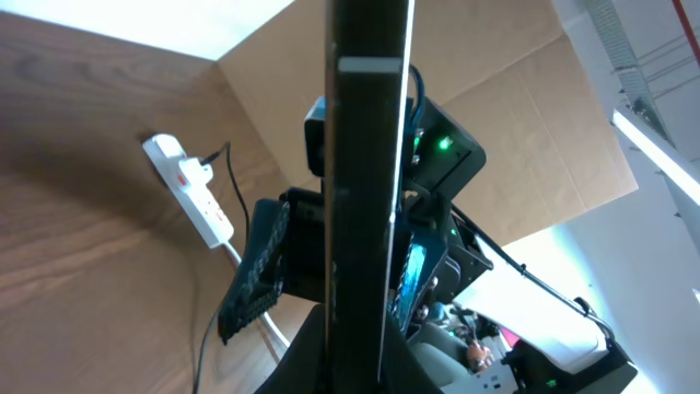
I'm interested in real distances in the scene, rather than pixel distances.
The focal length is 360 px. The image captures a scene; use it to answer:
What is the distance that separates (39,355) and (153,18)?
1.960 feet

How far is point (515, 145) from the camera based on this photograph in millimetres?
855

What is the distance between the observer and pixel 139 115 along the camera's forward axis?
23.61 inches

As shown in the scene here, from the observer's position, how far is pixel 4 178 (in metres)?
0.373

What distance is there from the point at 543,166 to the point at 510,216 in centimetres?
14.3

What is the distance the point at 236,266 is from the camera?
640mm

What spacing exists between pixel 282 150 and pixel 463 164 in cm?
78.8

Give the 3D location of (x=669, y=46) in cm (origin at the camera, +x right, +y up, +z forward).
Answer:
(226.0, 107.5, 250.6)

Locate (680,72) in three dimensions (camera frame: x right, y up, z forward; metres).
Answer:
(2.363, 0.898, 2.534)

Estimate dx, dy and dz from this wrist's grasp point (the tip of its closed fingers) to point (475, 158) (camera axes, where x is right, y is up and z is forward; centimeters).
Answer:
(9.5, 6.4, 17.5)

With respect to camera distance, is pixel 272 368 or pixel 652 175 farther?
pixel 652 175

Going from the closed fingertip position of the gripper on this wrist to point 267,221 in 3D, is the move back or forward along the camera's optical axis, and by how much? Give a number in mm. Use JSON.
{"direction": "forward", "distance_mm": 103}

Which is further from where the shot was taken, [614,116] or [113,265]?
[614,116]

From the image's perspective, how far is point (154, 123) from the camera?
0.628m

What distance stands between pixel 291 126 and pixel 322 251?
2.604 ft

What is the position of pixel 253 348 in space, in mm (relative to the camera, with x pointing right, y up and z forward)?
(-163, -247, 579)

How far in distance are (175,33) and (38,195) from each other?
497 millimetres

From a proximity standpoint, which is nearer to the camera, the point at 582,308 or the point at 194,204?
the point at 582,308

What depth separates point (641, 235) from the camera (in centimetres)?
318.4

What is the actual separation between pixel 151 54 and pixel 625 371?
2.952 ft

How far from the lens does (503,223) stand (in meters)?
0.909

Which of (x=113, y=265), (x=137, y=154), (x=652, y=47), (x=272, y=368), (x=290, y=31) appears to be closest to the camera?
(x=113, y=265)

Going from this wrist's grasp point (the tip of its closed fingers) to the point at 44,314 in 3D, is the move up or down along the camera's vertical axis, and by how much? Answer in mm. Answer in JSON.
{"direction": "down", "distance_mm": 82}

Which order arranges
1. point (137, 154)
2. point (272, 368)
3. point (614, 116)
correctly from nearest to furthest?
point (137, 154) → point (272, 368) → point (614, 116)

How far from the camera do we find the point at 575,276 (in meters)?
3.392

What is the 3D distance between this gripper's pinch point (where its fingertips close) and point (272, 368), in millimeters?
577

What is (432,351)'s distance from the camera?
5.571 feet
